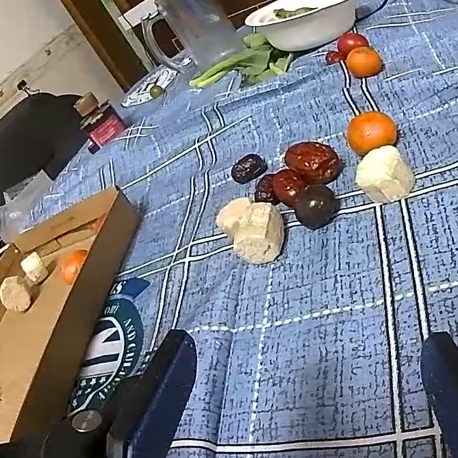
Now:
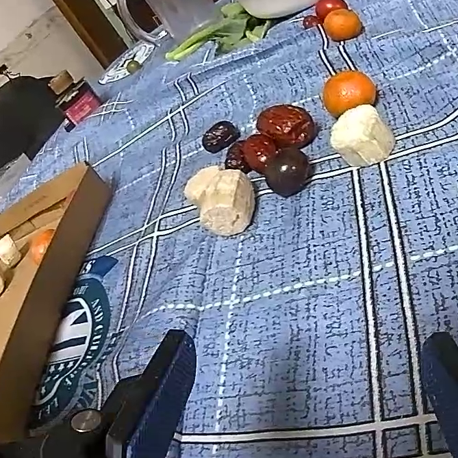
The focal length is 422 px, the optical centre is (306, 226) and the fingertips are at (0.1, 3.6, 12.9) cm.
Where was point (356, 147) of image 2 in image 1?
[380, 186]
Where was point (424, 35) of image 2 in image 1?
[442, 76]
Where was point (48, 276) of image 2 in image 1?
[81, 296]
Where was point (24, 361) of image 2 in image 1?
[55, 376]
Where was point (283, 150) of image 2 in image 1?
[311, 187]
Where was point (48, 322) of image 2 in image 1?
[80, 339]
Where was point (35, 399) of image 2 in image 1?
[67, 411]
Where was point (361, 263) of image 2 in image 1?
[383, 292]
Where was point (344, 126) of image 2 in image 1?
[368, 166]
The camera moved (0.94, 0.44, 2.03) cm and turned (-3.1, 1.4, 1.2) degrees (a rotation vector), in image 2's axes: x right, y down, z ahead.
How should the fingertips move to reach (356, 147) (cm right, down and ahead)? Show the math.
Same point in image 1: (380, 186)
Lens distortion: small
With the camera's turn undone = (380, 186) rotated by (3.1, -1.4, -1.2) degrees = (369, 162)
Disparity in y = 162 - 147 = 15 px
Pixels from centre = 162 - 226 = -64 px
Depth = (focal length * move down - pixels from centre * move ahead) / disparity = (422 * 0.44 - (-64) * 2.03) / 15 = (185.68 - (-129.92)) / 15 = 315.6 / 15 = 21.0 cm
Right of the camera = (x - centre x) * depth / focal length = (356 - 306) * 21.0 / 422 = 2.5 cm
Down from the camera = (y - centre y) * depth / focal length = (147 - 226) * 21.0 / 422 = -3.9 cm
From the fingertips = (right, down, depth) - fingertips = (2.5, -3.9, 21.0) - (0.1, 3.6, 12.9) = (2.4, -7.5, 8.1) cm
Between the fingers? no
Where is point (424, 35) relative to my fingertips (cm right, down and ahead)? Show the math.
Same point in image 1: (442, 76)
Lens distortion: too large to triangulate
Depth by eye: about 26.5 cm
Right of the camera: about 8.3 cm
Down from the camera: about -13.4 cm
From the fingertips = (right, down, depth) - fingertips = (8.3, -13.4, 26.5) - (0.1, 3.6, 12.9) = (8.2, -17.0, 13.6) cm
Between the fingers? no
